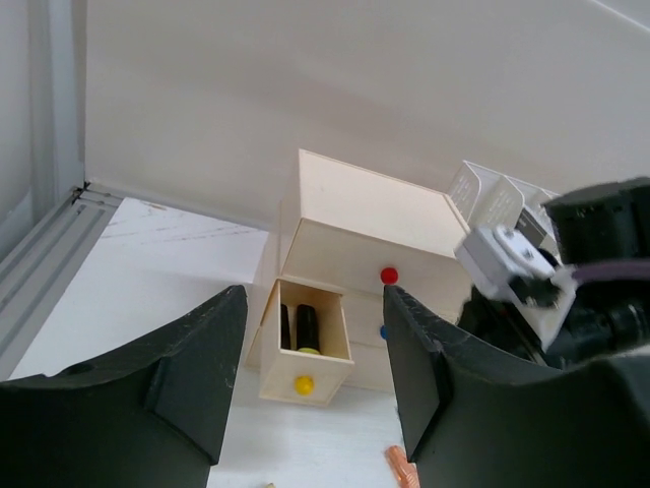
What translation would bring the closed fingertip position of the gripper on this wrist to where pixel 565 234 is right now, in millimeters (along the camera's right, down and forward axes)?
(173, -27, 128)

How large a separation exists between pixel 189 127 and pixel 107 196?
200mm

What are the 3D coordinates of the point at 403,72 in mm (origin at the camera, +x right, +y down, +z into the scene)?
(124, -290, 648)

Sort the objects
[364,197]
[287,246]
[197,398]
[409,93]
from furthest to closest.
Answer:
[409,93] → [364,197] → [287,246] → [197,398]

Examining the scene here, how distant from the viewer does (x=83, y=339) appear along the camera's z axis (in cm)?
46.3

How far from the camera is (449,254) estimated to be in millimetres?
429

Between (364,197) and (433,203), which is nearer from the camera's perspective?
(364,197)

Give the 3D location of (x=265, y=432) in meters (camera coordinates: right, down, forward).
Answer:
(-0.071, 0.208, 0.451)

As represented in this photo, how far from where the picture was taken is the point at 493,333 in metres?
0.261

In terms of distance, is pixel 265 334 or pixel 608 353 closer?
pixel 608 353

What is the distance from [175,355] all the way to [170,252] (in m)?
0.589

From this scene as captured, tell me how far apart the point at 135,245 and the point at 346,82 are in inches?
16.79

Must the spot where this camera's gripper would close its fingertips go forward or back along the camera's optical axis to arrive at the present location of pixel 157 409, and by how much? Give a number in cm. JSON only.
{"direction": "back", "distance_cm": 7.5}

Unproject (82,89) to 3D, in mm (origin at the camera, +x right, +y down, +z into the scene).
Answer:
(-394, -257, 632)

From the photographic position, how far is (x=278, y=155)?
713 mm

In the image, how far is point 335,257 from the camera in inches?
16.26

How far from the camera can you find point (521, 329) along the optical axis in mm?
254

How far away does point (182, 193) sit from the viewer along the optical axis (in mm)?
742

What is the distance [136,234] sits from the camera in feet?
2.090

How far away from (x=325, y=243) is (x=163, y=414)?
328mm

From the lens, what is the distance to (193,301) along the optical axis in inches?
22.38

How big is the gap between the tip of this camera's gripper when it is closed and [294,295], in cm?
33.9

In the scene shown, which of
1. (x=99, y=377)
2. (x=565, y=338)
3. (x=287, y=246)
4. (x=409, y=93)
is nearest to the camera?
(x=99, y=377)

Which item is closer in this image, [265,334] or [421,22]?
[265,334]

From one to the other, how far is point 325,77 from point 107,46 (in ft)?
1.098

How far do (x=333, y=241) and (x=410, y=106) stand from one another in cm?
39.3

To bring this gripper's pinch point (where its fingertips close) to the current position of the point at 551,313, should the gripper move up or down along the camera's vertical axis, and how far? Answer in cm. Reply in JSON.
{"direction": "down", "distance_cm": 2.1}
